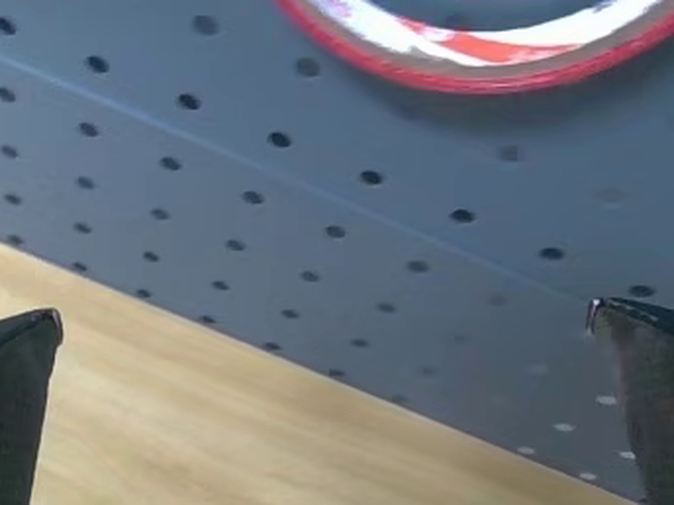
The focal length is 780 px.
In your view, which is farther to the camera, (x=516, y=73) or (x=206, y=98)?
(x=206, y=98)

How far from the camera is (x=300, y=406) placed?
10.52 inches

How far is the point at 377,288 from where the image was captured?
0.758 ft

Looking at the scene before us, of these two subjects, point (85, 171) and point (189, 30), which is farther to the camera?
point (85, 171)

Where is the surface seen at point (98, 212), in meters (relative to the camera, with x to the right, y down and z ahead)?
(-0.074, -0.013, 0.235)

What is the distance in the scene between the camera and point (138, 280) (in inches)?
10.23

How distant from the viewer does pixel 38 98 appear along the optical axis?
0.661 feet

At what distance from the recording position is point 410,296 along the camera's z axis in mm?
231

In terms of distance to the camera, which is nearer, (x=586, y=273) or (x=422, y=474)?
(x=586, y=273)

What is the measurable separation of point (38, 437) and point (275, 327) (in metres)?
0.167

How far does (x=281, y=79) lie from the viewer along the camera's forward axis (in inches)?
6.98

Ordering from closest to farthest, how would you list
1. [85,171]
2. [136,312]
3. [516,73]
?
[516,73]
[85,171]
[136,312]

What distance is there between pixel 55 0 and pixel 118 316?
0.396 feet

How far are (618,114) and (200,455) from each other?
0.161m

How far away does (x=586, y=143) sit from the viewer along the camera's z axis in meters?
0.171

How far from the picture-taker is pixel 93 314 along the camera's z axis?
260 mm

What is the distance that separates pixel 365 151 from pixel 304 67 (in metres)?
0.027

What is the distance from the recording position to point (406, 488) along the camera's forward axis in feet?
0.864

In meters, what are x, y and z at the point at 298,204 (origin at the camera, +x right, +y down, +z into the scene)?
(-0.011, -0.013, 0.210)

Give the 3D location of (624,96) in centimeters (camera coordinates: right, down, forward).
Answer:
(5.6, -3.1, 16.0)

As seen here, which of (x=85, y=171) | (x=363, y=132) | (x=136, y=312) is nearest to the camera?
(x=363, y=132)

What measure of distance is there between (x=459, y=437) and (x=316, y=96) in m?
0.152
